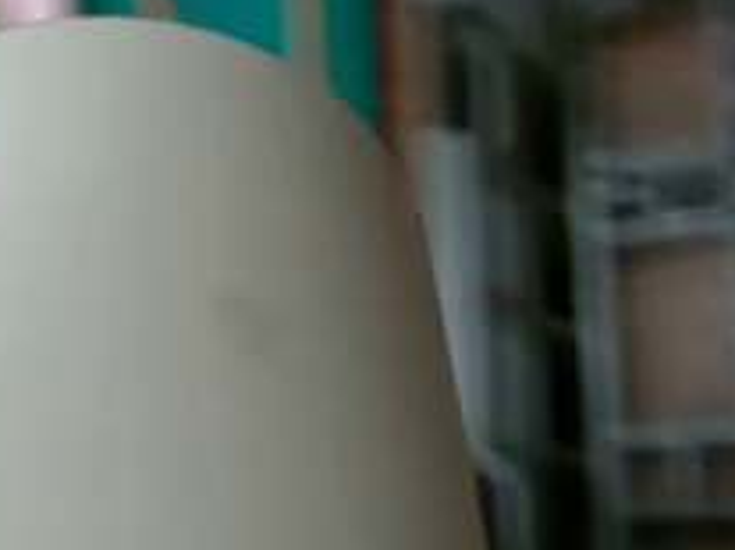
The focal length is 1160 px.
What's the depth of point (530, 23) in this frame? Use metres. 0.294m
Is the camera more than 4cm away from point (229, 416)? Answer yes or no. yes
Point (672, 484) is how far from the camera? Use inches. 12.3in
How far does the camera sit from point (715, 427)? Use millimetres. 312mm
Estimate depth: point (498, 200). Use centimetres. 26.0cm
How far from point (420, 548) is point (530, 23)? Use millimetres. 229mm
